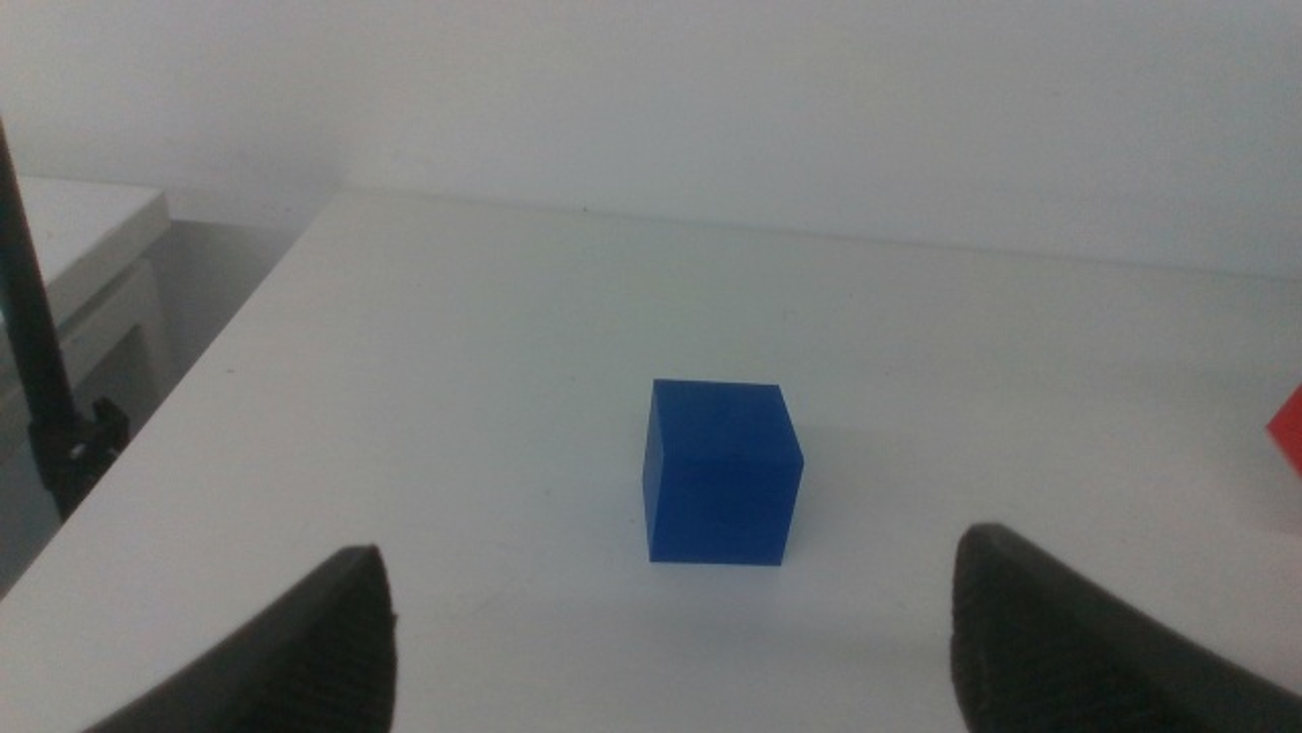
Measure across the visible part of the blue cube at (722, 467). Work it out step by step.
Actual size ≈ 6.7 cm
Endpoints: (719, 563), (726, 384)
Apparent size = sqrt((726 - 719)^2 + (563 - 384)^2) = 179 px
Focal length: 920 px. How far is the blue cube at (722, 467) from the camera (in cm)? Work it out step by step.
Depth = focal length * actual size / apparent size = 920 * 6.7 / 179 = 34.4 cm
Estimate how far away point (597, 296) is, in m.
0.530
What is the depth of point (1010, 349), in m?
0.518
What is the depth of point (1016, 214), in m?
0.625
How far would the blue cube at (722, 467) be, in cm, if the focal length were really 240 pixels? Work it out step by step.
Depth = focal length * actual size / apparent size = 240 * 6.7 / 179 = 9.0 cm
